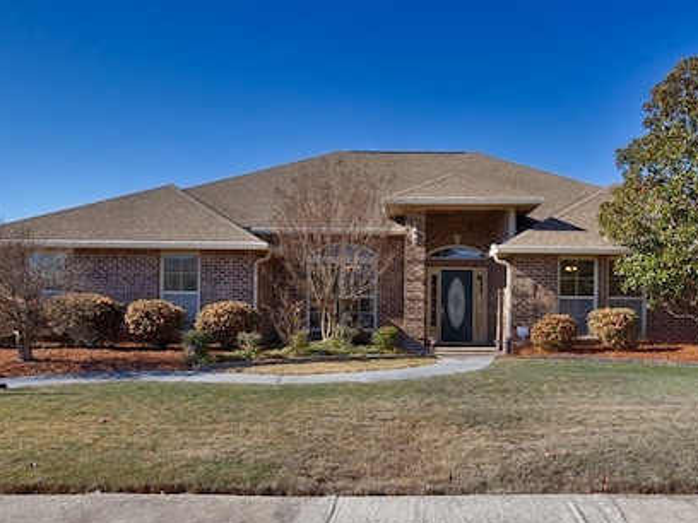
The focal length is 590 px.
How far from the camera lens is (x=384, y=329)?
14.8m

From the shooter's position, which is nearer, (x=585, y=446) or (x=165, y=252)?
(x=585, y=446)

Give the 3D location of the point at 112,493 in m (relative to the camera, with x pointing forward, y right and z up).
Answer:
(4.83, -1.86, -1.85)

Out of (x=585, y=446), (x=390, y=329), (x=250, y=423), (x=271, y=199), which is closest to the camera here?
(x=585, y=446)

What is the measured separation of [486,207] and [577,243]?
2542 millimetres

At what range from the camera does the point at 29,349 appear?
12726 mm

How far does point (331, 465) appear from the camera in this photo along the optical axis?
205 inches

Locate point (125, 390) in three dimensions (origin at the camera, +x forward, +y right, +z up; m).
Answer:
(9.34, -3.36, -1.99)

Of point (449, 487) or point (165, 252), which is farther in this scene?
point (165, 252)

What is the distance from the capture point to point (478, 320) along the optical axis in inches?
664

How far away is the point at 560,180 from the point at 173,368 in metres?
13.9

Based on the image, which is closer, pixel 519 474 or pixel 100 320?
pixel 519 474

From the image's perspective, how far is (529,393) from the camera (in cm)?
843

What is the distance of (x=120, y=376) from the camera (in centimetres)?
1109

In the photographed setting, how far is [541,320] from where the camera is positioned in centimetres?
1427

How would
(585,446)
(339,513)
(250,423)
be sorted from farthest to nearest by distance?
(250,423)
(585,446)
(339,513)

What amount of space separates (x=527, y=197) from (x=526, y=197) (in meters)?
0.06

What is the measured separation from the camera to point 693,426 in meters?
6.11

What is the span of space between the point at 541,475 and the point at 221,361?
9.20m

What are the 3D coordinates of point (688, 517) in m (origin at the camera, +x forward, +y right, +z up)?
(3.86, 2.43, -1.83)

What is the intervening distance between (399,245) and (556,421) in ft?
34.2

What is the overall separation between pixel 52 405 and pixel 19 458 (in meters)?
2.70

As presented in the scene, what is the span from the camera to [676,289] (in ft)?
41.4
